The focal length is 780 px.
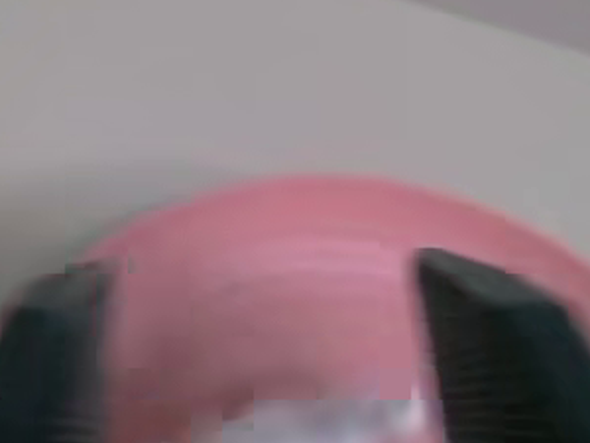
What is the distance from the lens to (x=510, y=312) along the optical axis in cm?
8.2

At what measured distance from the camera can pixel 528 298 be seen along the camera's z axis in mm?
86

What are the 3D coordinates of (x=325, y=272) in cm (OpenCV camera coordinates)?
(0.8, 1.4, 21.1)

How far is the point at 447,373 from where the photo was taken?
95 mm

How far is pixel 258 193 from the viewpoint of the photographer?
0.667 feet

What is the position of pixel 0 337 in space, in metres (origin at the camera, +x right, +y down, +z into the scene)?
(-0.029, 0.012, 0.074)

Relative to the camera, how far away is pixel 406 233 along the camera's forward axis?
0.22m

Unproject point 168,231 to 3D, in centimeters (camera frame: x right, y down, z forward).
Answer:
(-3.1, 0.3, 19.1)

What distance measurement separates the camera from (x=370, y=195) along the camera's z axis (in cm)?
21.7

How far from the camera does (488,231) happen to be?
22.7cm

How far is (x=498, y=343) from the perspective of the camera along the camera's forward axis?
0.267 feet

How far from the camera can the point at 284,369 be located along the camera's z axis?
0.629 ft
